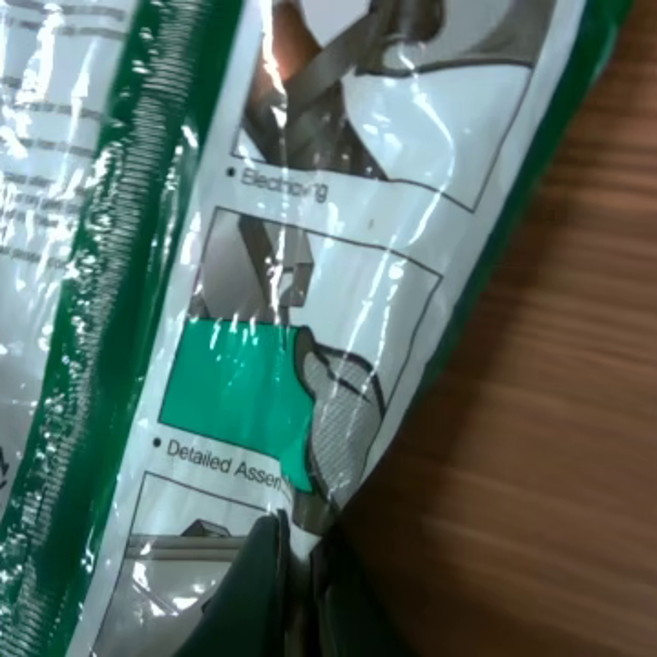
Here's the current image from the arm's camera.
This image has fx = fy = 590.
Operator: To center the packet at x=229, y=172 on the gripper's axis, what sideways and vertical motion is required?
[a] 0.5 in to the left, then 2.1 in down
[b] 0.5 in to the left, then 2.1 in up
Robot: b
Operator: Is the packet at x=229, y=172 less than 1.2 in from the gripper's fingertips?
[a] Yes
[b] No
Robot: b
